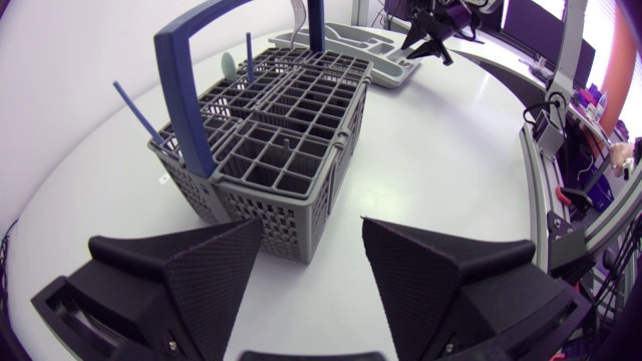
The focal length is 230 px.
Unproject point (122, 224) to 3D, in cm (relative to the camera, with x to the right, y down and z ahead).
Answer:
(-25.9, 8.3, 22.5)

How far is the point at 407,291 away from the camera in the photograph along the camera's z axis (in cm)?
6.0

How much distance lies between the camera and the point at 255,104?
0.606ft

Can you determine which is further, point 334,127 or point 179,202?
point 179,202

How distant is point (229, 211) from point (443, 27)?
1.597 feet

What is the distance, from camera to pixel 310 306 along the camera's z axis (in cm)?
17.9

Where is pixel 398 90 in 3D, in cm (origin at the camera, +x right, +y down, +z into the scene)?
(18.7, -15.6, 44.5)

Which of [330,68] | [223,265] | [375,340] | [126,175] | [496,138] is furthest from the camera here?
[496,138]

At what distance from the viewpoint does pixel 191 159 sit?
125 millimetres

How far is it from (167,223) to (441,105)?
0.525 m

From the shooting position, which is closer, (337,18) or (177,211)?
(177,211)

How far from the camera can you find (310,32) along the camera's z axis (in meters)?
0.248

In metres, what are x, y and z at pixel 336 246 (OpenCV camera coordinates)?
(0.026, 0.085, 0.222)

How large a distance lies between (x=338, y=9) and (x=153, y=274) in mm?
1424

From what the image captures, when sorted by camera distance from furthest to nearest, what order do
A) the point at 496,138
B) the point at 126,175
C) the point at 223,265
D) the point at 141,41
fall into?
1. the point at 141,41
2. the point at 496,138
3. the point at 126,175
4. the point at 223,265

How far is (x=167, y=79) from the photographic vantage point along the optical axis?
0.293ft

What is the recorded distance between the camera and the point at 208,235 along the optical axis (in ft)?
0.211

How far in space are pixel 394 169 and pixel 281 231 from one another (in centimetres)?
19.3

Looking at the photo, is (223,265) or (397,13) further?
(397,13)

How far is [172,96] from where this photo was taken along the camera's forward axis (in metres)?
0.095

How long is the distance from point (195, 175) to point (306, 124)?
0.286 ft

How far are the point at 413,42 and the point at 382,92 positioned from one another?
0.168 metres

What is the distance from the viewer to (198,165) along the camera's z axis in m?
0.126
